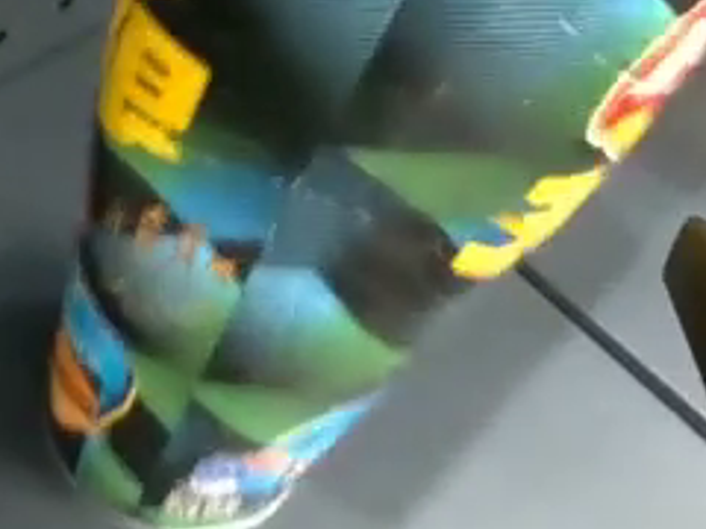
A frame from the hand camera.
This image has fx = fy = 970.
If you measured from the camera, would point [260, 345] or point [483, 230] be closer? It looks like point [483, 230] is nearer.
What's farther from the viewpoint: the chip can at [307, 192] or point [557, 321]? The farther one is point [557, 321].
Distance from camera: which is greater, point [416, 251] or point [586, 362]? Point [586, 362] is the more distant one.
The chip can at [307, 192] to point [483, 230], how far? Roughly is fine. That's roughly 0.02 m.
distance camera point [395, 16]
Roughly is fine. Roughly 0.10 m from the viewpoint.
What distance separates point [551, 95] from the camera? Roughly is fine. It's about 0.11 m away.
